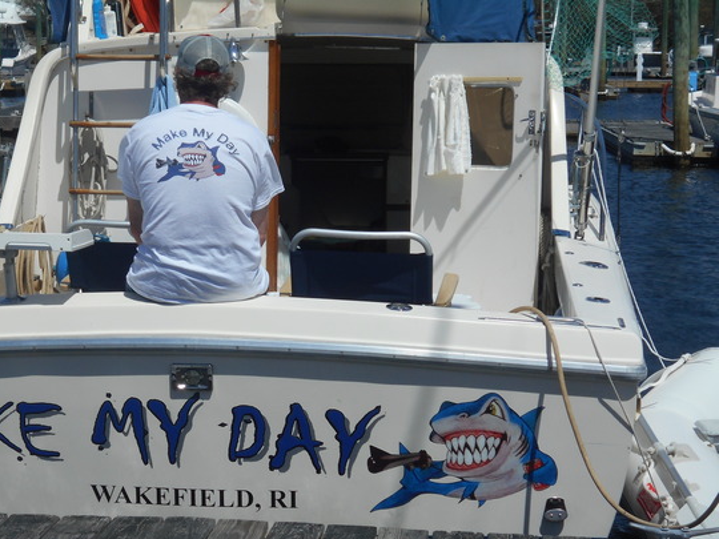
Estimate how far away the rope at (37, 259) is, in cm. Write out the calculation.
Edges: (37, 215), (41, 294)
Physical size ≈ 31.5 cm
Size in the image = √((41 − 37)² + (294 − 215)²) = 79 px
Focal length ≈ 2080 px
Depth = focal length × physical size / size in the image = 2080 × 31.5 / 79 = 829.4 cm
